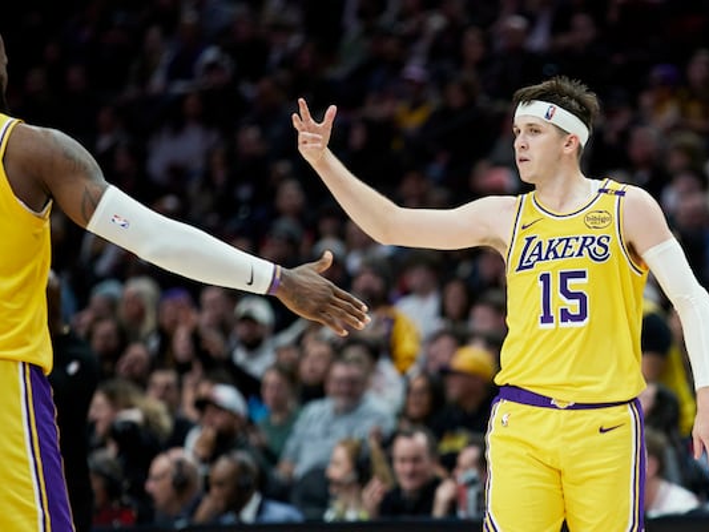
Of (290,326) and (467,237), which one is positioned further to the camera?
(290,326)

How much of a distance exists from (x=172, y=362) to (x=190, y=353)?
0.58 metres

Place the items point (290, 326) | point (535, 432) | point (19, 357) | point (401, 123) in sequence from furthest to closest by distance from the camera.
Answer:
point (401, 123) > point (290, 326) > point (535, 432) > point (19, 357)

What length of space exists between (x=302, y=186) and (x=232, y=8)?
7329 millimetres

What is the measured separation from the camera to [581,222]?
10.3 m

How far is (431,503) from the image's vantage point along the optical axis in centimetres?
1576

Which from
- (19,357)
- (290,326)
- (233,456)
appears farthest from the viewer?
(290,326)

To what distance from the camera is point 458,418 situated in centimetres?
1772

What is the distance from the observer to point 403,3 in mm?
29564

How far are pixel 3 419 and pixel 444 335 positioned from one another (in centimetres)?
1096

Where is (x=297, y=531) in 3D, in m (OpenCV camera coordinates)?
(-0.30, 1.38, 14.19)

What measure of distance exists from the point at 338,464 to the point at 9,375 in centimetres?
849

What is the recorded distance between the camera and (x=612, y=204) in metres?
10.3

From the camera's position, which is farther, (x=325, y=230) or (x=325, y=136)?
(x=325, y=230)

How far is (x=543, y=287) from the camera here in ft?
33.7

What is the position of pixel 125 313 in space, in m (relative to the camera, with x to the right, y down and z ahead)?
(-1.97, 0.41, 23.49)

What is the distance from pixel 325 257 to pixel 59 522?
1463 millimetres

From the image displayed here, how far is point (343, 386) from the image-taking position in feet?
60.1

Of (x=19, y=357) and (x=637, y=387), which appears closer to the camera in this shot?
(x=19, y=357)

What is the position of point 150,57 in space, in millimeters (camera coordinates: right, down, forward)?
(-2390, -2444, 32118)

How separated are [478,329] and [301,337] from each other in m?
2.56

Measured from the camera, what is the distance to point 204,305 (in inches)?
900

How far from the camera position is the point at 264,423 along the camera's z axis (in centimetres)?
1954
